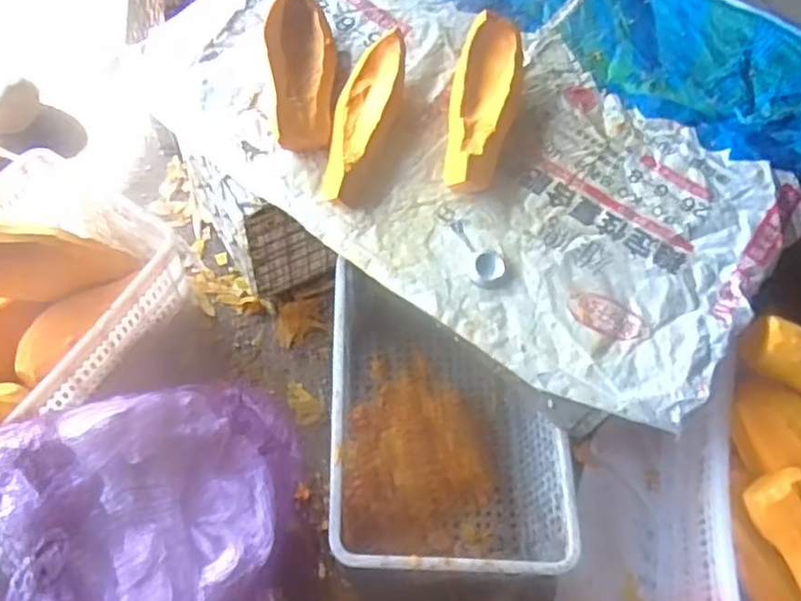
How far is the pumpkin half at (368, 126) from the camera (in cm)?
119.1
